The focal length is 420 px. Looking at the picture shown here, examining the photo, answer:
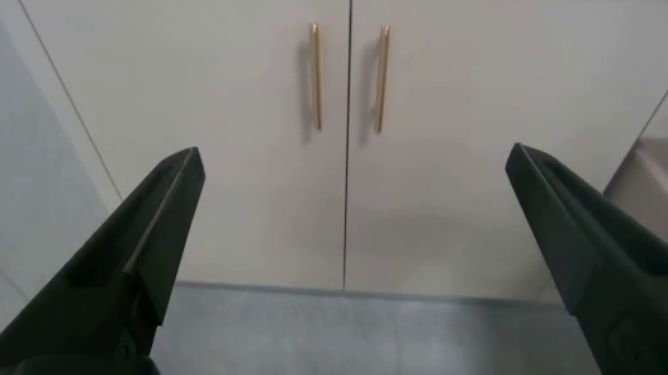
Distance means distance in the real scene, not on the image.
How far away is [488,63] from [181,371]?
0.814 meters

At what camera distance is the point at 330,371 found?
0.871 meters

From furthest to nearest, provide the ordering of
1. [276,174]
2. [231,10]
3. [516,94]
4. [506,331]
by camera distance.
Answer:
[506,331] > [276,174] > [516,94] > [231,10]

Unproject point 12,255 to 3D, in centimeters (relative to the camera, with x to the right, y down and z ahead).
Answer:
(-41.6, 8.8, 52.7)

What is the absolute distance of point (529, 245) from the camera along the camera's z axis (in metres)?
0.750

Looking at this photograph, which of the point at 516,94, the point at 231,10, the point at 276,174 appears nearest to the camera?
the point at 231,10

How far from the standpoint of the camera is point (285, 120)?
57.2cm

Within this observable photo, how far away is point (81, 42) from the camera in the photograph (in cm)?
49.5

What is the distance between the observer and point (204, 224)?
29.28 inches

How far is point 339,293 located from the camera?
39.30 inches

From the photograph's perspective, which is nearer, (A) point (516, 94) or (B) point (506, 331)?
(A) point (516, 94)

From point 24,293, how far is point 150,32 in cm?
39.1

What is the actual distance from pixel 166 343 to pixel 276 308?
24.8cm

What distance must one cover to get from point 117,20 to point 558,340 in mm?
1030

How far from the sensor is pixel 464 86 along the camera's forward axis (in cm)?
52.3

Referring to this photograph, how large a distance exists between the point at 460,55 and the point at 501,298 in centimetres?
59.1

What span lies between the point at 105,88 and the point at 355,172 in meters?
0.369

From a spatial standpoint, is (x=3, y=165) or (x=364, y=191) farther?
(x=364, y=191)

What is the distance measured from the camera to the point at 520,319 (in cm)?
96.2

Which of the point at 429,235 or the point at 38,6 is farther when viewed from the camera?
the point at 429,235

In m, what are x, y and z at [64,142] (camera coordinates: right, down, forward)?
(-0.401, -0.067, 0.604)

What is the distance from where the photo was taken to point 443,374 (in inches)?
34.28

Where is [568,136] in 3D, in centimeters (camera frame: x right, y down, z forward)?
(32.6, -7.2, 57.6)
